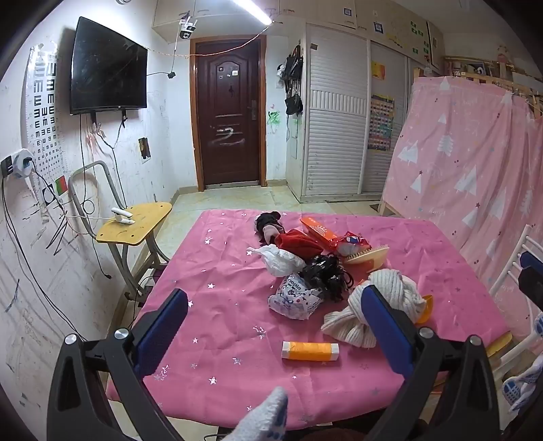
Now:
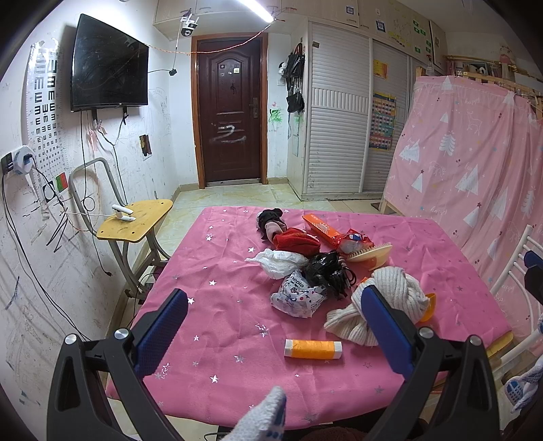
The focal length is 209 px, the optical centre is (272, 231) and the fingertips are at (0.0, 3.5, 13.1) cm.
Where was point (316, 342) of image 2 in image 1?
[313, 344]
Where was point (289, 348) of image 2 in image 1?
[286, 350]
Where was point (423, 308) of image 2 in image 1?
[419, 310]
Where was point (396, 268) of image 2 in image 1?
[392, 270]
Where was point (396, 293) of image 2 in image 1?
[392, 296]
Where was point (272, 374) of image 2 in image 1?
[268, 375]
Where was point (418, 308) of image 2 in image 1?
[414, 310]
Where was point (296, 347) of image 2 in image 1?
[293, 349]
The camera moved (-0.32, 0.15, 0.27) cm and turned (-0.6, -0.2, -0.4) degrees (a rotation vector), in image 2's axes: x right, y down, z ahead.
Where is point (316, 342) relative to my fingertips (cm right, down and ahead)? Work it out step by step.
Same point in image 1: (313, 344)
Lens distortion: too large to triangulate
Depth by eye: about 18.1 cm
Right of the camera: about 4.3 cm
Down from the camera: about 11.0 cm
From the fingertips = (right, down, depth) - fingertips = (4.3, 11.0, 18.1) - (0.0, 3.5, 13.1) = (4.3, 7.5, 5.0) cm
Between the fingers? no
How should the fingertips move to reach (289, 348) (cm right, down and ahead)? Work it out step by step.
Same point in image 1: (286, 350)
Lens distortion: too large to triangulate
Depth by eye: about 17.7 cm
Right of the camera: about 1.6 cm
Down from the camera: about 11.2 cm
From the fingertips = (right, down, depth) - fingertips = (1.6, 11.2, 17.7) - (0.0, 3.5, 13.1) = (1.6, 7.7, 4.6) cm
Between the fingers? no
